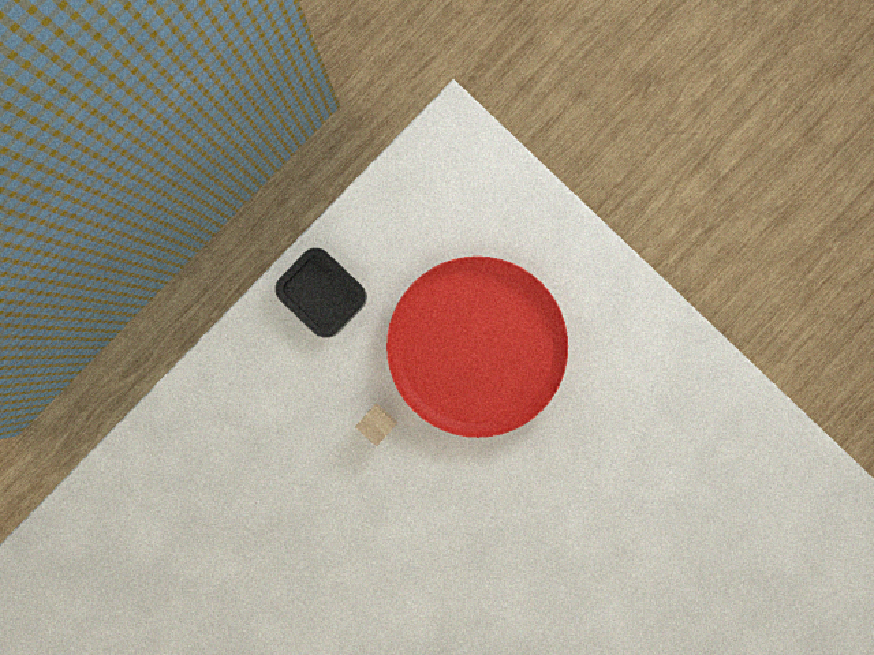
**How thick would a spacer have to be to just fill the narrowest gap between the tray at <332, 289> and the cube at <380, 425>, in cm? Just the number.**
8

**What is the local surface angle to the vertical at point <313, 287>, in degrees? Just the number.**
90

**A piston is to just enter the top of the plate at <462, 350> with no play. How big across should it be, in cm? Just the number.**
18

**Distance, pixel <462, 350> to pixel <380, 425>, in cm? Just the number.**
11

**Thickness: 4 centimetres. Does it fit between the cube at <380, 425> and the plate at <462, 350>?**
No

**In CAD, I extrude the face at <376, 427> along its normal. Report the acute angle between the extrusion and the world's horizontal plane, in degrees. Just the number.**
90

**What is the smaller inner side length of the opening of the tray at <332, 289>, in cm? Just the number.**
5

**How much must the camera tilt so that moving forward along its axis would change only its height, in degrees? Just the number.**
2

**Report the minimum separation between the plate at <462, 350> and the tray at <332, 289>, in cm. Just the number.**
3

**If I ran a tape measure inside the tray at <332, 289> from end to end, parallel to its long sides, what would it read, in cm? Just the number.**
6

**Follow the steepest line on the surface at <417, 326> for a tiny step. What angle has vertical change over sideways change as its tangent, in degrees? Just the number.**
0

